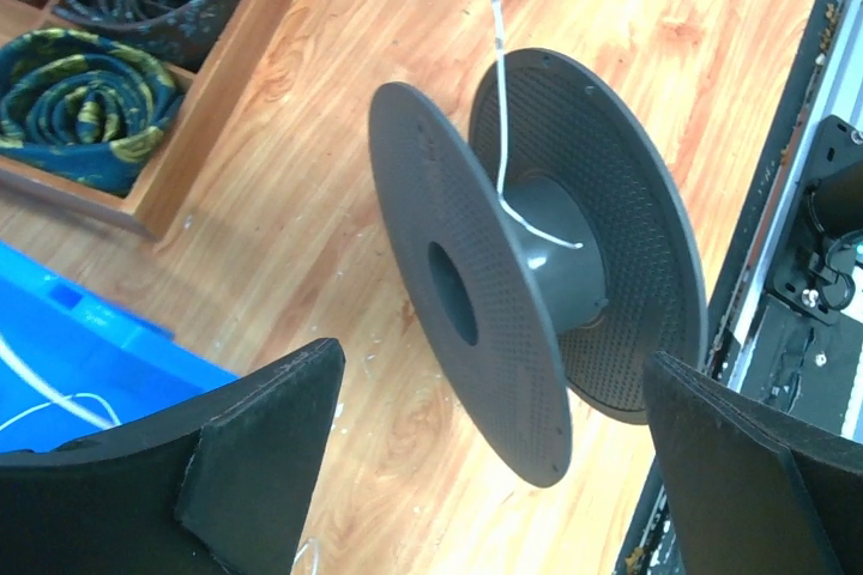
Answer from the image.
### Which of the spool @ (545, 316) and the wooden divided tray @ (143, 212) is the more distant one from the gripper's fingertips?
wooden divided tray

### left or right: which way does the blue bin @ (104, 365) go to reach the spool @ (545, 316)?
right

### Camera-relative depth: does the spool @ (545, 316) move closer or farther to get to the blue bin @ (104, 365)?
farther

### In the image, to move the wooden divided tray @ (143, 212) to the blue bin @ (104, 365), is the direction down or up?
down

